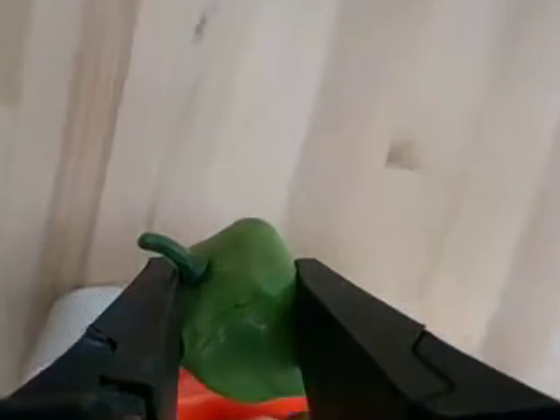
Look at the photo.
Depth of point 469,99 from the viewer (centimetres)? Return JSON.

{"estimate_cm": 31.6}

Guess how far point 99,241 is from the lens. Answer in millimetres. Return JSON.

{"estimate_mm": 265}

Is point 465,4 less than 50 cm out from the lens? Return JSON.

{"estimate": true}

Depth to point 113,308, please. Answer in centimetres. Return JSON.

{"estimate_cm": 8.0}

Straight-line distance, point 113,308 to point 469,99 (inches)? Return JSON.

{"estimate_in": 10.9}

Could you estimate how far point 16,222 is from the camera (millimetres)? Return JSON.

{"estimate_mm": 249}

